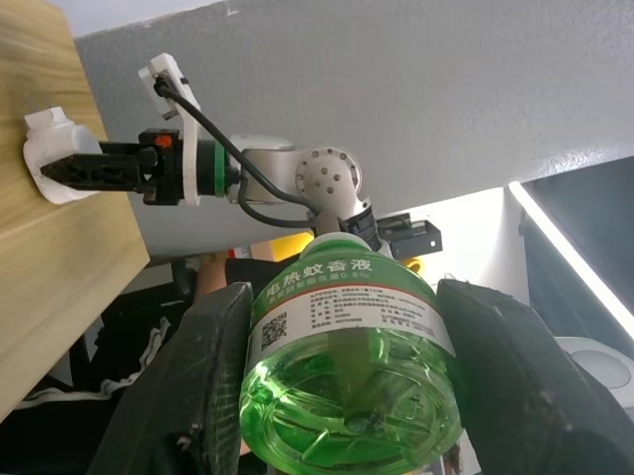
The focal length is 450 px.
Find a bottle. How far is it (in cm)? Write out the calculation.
Location: (348, 397)
Opposite edges: (247, 367), (452, 346)
Size in the image = √((452 - 247)² + (367 - 346)²) = 206 px
True size ≈ 3.6 cm
Distance = focal length × true size / size in the image = 450 × 3.6 / 206 = 7.9 cm
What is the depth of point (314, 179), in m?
0.385
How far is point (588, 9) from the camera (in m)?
0.713
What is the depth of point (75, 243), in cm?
37.5
